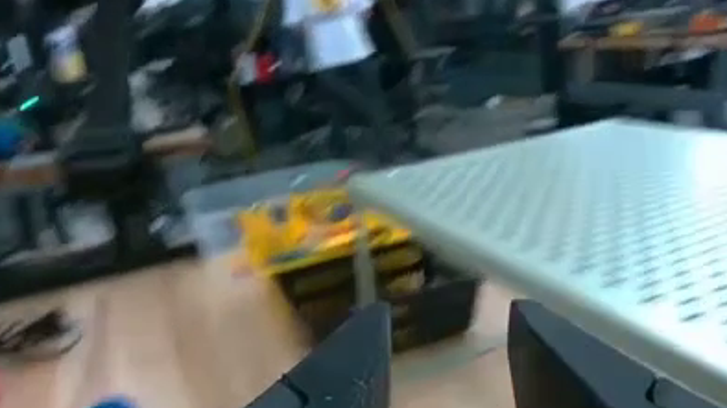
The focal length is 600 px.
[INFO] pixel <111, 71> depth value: 0.707 m.
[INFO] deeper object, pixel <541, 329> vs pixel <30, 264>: Pixel <30, 264>.
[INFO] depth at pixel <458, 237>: 0.262 m.
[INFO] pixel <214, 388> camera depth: 0.453 m.
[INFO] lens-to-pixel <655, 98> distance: 3.182 m.
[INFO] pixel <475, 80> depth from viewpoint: 4.950 m.
